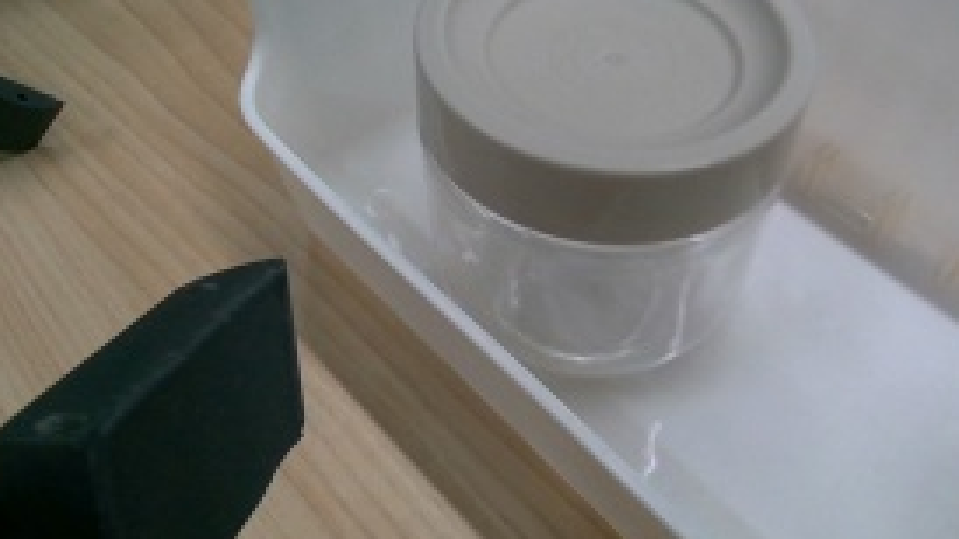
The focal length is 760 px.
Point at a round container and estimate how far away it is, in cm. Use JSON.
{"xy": [617, 54], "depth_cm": 15.4}
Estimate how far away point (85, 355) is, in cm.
20.0
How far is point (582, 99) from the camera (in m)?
0.145
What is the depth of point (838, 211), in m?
0.234
